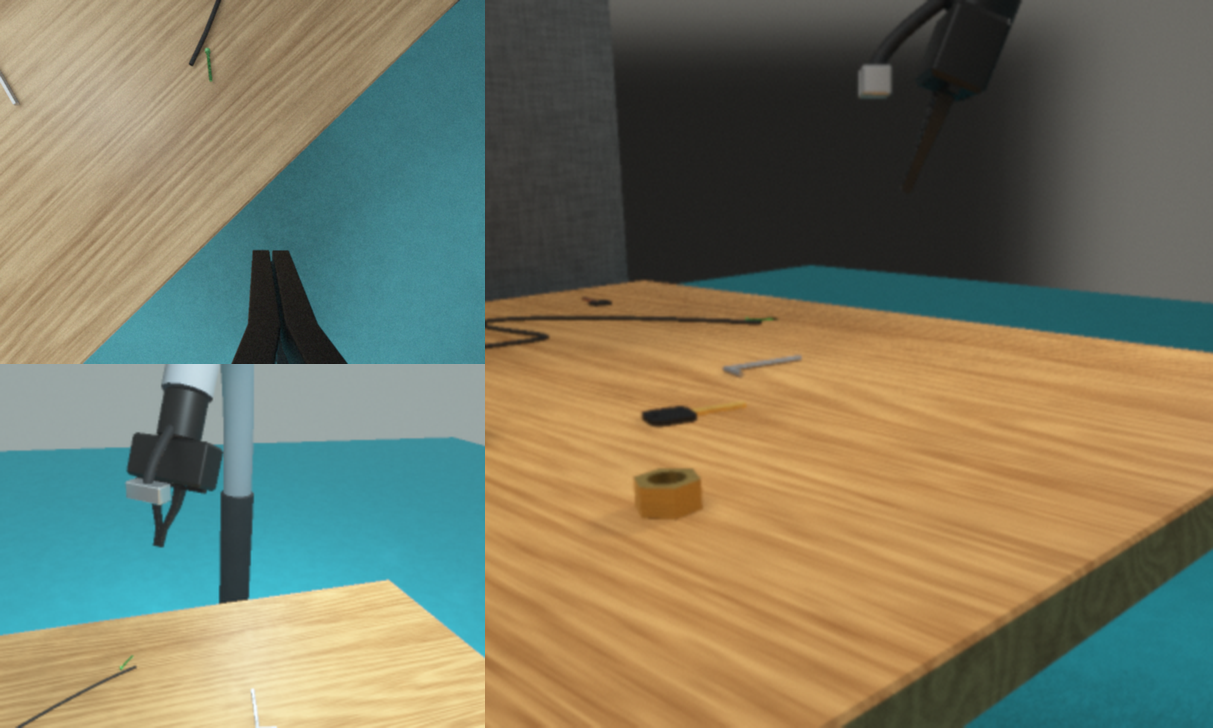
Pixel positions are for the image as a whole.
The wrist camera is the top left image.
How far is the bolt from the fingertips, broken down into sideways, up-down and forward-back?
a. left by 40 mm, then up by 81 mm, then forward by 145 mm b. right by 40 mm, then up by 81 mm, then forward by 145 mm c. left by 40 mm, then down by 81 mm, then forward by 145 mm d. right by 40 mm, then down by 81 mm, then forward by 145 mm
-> a.
